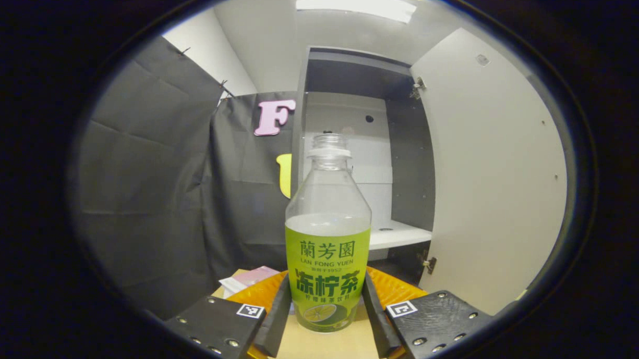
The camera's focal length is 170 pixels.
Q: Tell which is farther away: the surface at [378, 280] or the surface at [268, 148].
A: surface at [268, 148]
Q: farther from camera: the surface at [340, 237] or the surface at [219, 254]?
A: surface at [219, 254]
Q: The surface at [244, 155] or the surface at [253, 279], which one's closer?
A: surface at [253, 279]
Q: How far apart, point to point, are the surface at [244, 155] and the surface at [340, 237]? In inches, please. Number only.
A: 42.5
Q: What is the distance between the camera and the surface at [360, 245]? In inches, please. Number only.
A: 3.8
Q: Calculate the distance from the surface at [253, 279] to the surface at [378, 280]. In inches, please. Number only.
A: 23.8
